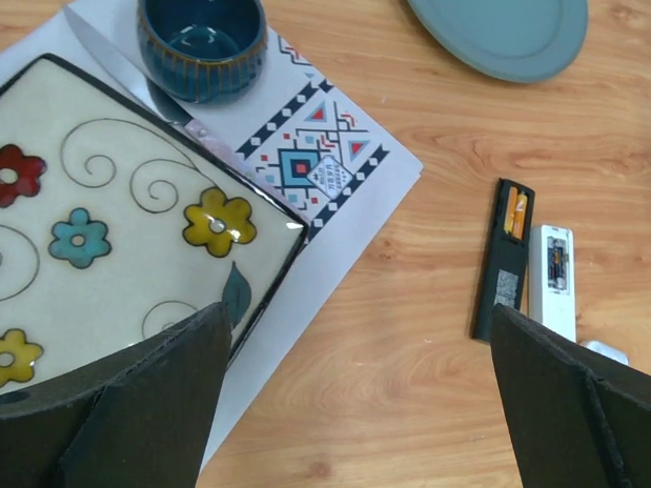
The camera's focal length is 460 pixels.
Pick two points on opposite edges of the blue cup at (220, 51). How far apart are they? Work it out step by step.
Real size: about 7.9 cm
Edge pixels: (141, 51), (265, 51)
Size in pixels = 265 - 141 = 124 px
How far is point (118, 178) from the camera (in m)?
0.302
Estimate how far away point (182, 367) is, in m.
0.108
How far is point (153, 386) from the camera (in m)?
0.092
